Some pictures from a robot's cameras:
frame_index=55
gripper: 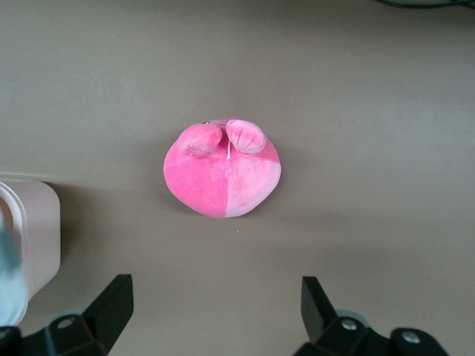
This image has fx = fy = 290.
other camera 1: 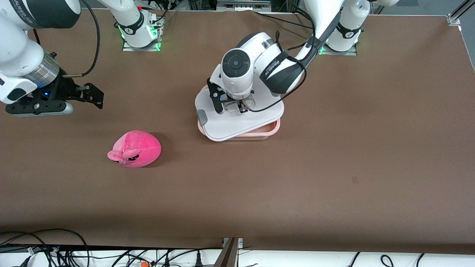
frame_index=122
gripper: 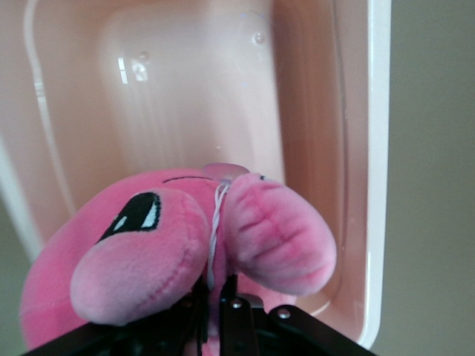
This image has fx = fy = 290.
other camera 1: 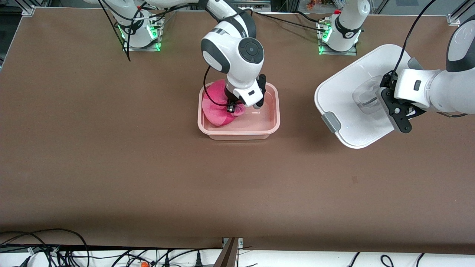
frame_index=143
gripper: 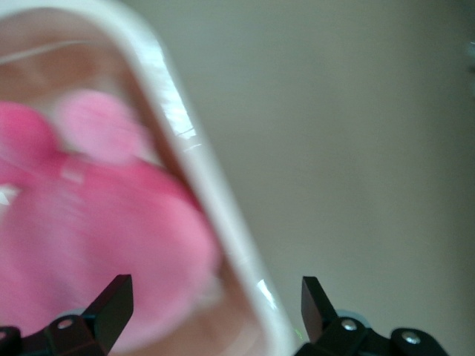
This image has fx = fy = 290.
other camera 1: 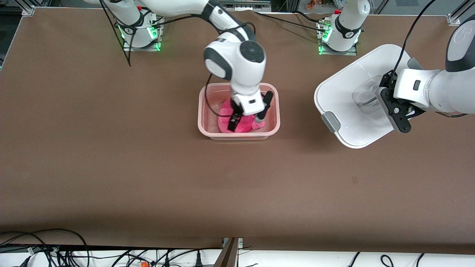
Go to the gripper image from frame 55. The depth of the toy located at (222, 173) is 16 in.
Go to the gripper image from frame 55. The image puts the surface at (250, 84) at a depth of 21 in.
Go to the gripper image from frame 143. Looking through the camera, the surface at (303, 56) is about 13 in away.
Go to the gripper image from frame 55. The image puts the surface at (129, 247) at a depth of 22 in.
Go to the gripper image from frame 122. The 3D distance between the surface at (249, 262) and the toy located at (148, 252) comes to 2 in.
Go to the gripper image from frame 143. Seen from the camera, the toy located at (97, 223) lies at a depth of 9 in.
